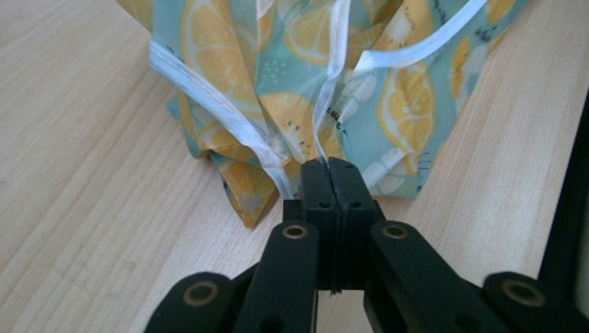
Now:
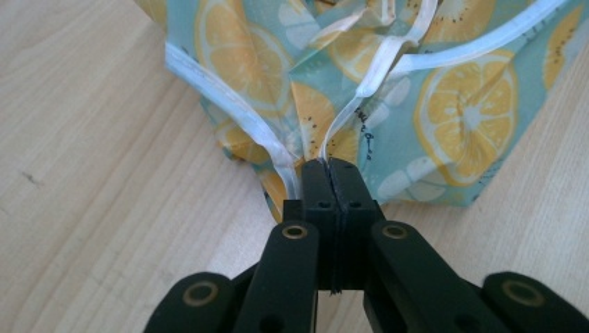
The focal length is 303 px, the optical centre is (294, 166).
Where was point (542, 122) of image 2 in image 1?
[465, 119]
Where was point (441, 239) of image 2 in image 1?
hidden
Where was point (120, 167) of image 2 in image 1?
[84, 164]
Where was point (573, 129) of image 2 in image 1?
[489, 125]
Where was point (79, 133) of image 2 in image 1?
[44, 133]
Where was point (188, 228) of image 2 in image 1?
[151, 219]
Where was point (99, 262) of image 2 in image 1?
[62, 255]
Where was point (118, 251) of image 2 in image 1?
[82, 244]
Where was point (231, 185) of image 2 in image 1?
[192, 178]
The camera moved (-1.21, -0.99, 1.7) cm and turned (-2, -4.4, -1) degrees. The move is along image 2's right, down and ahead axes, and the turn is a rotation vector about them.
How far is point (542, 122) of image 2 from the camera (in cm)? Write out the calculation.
Match in image 1: (465, 119)
Lens distortion: small
Corrected for the turn = (465, 119) rotated by (2, 4.4, 1) degrees = (499, 109)
Disparity in x = 499 - 542 = -43 px
Pixels from centre = 499 - 294 = 205 px
Depth = (focal length * move right - pixels from centre * move ahead) / disparity = (303 * (-1.21) - 205 * 1.7) / (-43) = (-366.63 - 348.5) / (-43) = -715.13 / (-43) = 16.6 cm
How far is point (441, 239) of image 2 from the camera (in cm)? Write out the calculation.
Match in image 1: hidden, so can't triangulate
Depth: about 15.0 cm
